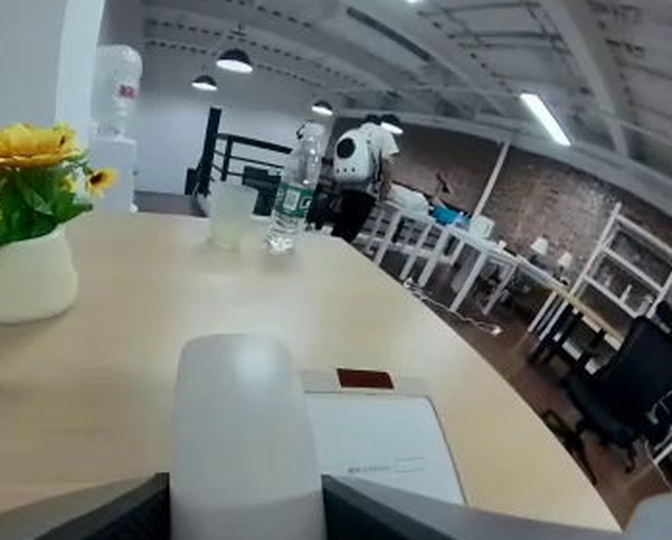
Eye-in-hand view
**How far is point (58, 409) from where the picture was taken?**
It's 4.6 inches away.

**What's the distance to point (114, 137) from the camera position?**
Point (114, 137) sits about 47.9 inches away.

**Given 3.5 inches, is point (372, 465) nearer the camera than that?**
No

**Point (411, 502) or point (405, 369): which one is farther away from the camera?**
It's point (405, 369).

**Give the 3D distance separating point (278, 101) and point (58, 409).**
I get 248.5 inches.

**Report the point-to-point distance between point (114, 137) and point (411, 502).**
roughly 70.3 inches

